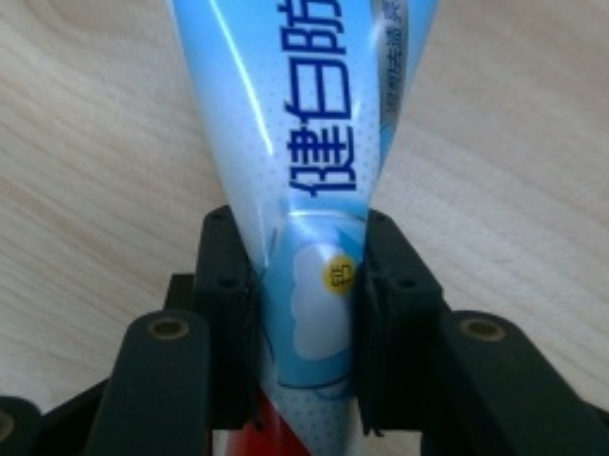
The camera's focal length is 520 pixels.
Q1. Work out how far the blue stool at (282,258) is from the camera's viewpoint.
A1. not in this picture

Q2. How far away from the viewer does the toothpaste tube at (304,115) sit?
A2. 7.8 centimetres

